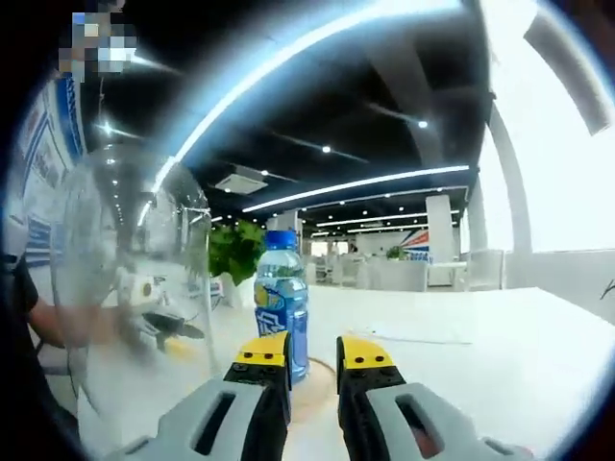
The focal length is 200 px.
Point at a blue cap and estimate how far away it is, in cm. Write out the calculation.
Pixel: (276, 239)
Edges: (265, 240), (296, 240)
Span in the image = 296 - 265 = 31 px
Real span ≈ 3.8 cm
Depth = focal length × real span / span in the image = 200 × 3.8 / 31 = 24.5 cm
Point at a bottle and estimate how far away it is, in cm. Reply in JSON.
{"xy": [281, 287], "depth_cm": 22.4}
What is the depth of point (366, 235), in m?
4.807
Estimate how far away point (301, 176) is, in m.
4.103
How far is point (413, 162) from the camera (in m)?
3.392
